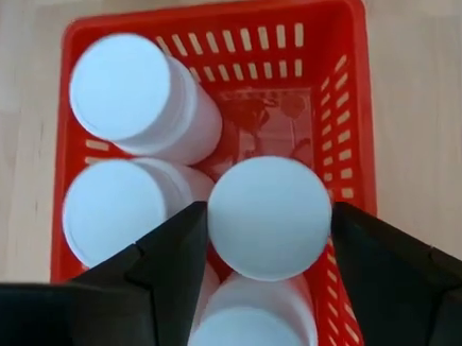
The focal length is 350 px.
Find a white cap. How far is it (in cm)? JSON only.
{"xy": [269, 201], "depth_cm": 9.9}
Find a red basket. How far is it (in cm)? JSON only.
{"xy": [271, 52], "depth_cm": 14.6}
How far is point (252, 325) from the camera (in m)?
0.095
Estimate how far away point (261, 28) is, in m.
0.133
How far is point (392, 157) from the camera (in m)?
0.161
